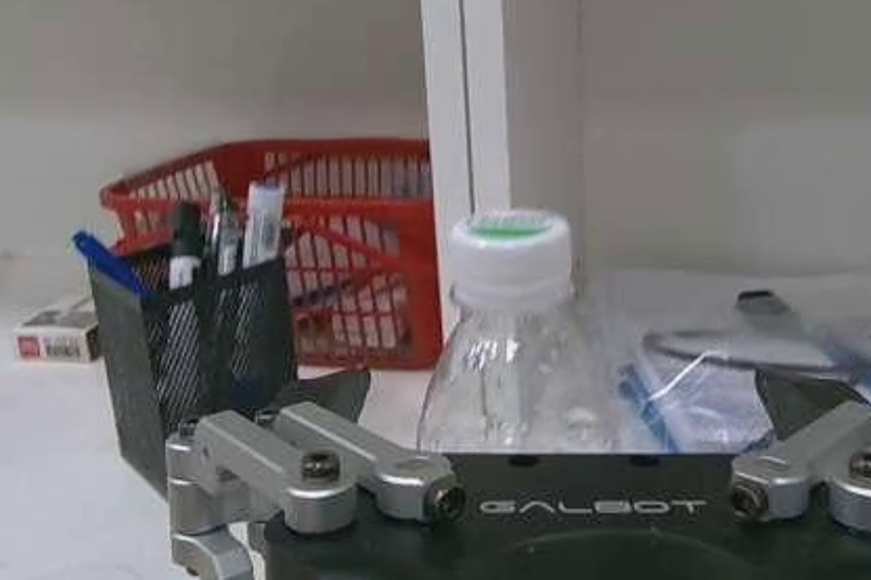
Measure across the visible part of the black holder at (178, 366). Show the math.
True span: about 9.2 cm
Endpoints: (109, 379), (292, 345)
Span in the image = sqrt((292 - 109)^2 + (379 - 345)^2) = 186 px
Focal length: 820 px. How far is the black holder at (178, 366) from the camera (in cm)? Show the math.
Depth = focal length * true span / span in the image = 820 * 9.2 / 186 = 40.6 cm
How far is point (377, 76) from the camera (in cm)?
63.3
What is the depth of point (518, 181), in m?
0.404
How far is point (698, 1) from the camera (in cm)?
57.6
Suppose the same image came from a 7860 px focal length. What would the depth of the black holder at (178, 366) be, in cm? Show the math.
Depth = focal length * true span / span in the image = 7860 * 9.2 / 186 = 388.8 cm
